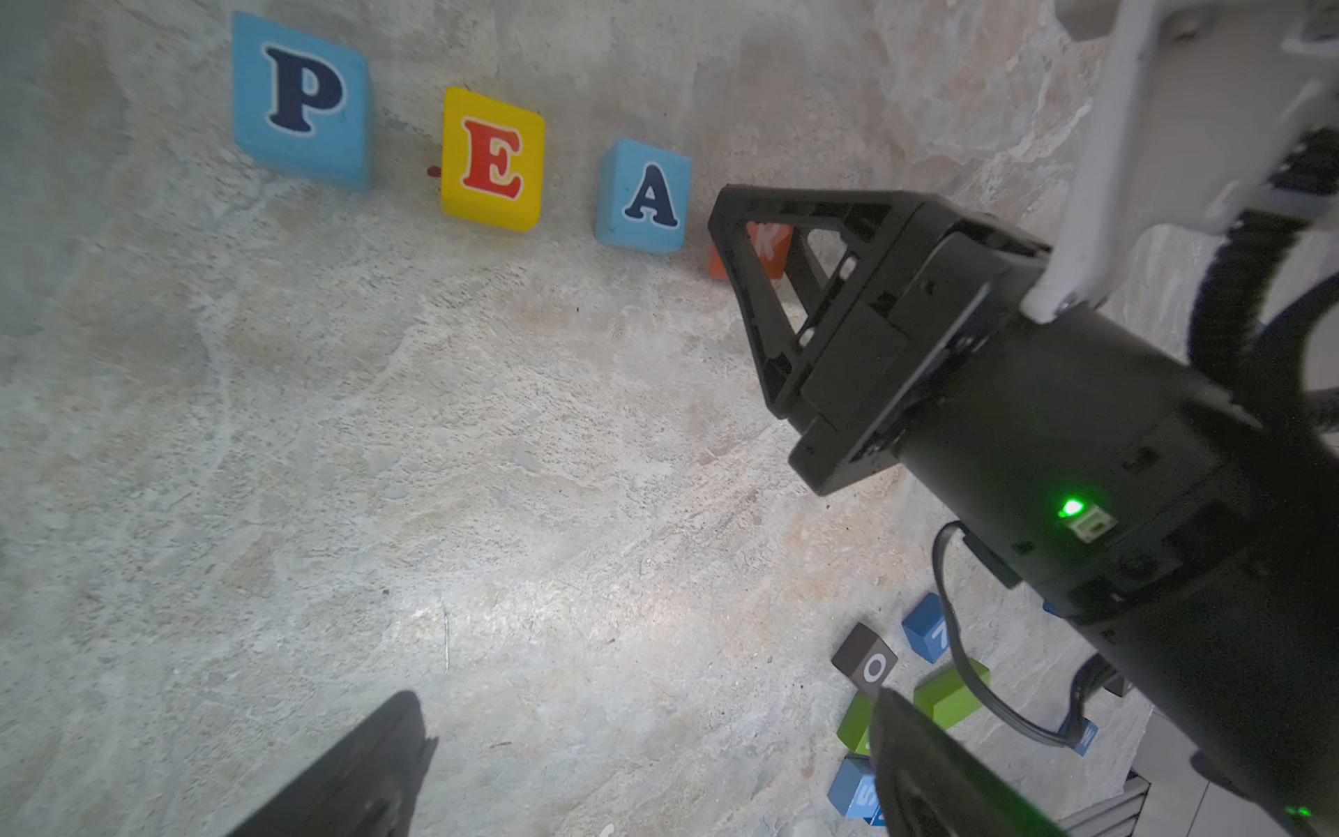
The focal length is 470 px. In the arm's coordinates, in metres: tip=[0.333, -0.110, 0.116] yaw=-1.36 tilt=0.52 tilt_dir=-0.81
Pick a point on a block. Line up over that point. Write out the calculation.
Block: pixel (300, 79)
Spot straight below the gripper: (537, 523)
Gap right in the image ≈ -0.056 m
Gap up in the image ≈ 0.129 m
Image right, in the arm's axes = (cos(yaw), sin(yaw)) = (cos(-1.36), sin(-1.36)) = (0.209, -0.978)
Image up, in the arm's axes = (-sin(yaw), cos(yaw)) = (0.978, 0.209)
Move = gap right × image right + gap up × image up = -0.056 × (0.209, -0.978) + 0.129 × (0.978, 0.209) = (0.114, 0.082) m
Target = tip + move = (0.333, -0.110) + (0.114, 0.082) = (0.447, -0.028) m
Distance to move = √(0.114² + 0.082²) = 0.140 m
Lined up to begin with (within 0.02 m)? 0.140 ≥ 0.02, so no
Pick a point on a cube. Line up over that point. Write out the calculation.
Cube: pixel (644, 172)
Spot straight below the gripper: (537, 523)
Gap right in the image ≈ 0.038 m
Gap up in the image ≈ 0.119 m
Image right, in the arm's axes = (cos(yaw), sin(yaw)) = (cos(-1.36), sin(-1.36)) = (0.209, -0.978)
Image up, in the arm's axes = (-sin(yaw), cos(yaw)) = (0.978, 0.209)
Move = gap right × image right + gap up × image up = 0.038 × (0.209, -0.978) + 0.119 × (0.978, 0.209) = (0.124, -0.012) m
Target = tip + move = (0.333, -0.110) + (0.124, -0.012) = (0.457, -0.122) m
Distance to move = √(0.124² + (-0.012)²) = 0.125 m
Lined up to begin with (within 0.02 m)? 0.125 ≥ 0.02, so no
